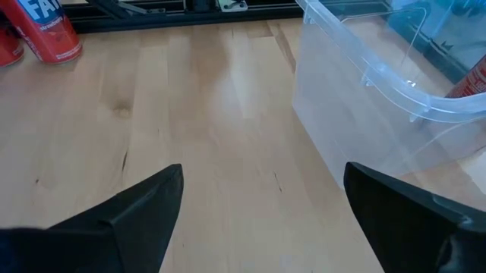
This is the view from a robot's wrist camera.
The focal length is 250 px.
Horizontal alignment with the red soda can at (x=471, y=86) requires moving which way, left or right? Answer in a sentence.
In the photo, the red soda can at (x=471, y=86) is found to the right of the gripper.
Say the depth of the red soda can at (x=471, y=86). Answer in a sentence.
Measured from the camera, the red soda can at (x=471, y=86) is 25.5 cm away.
Up-down offset from the TCP line to the red soda can at (x=471, y=86), per the wrist camera? Answer in a sentence.
To bring the jaws onto the red soda can at (x=471, y=86) vertically in the wrist view, the gripper should travel 1.6 cm up.
